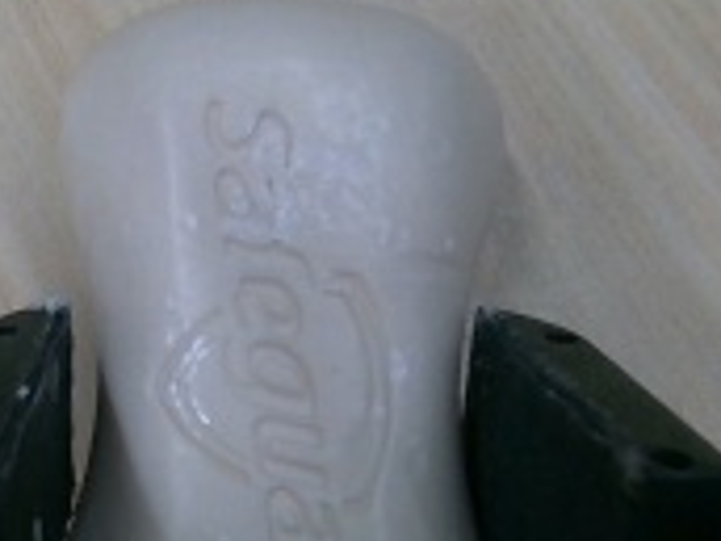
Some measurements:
Question: Find the soap and give the pixel.
Answer: (291, 387)

Question: How far back from the lens is the surface at (203, 236)?
Answer: 82 mm

Question: Estimate depth: the surface at (333, 358).
Answer: 82 mm

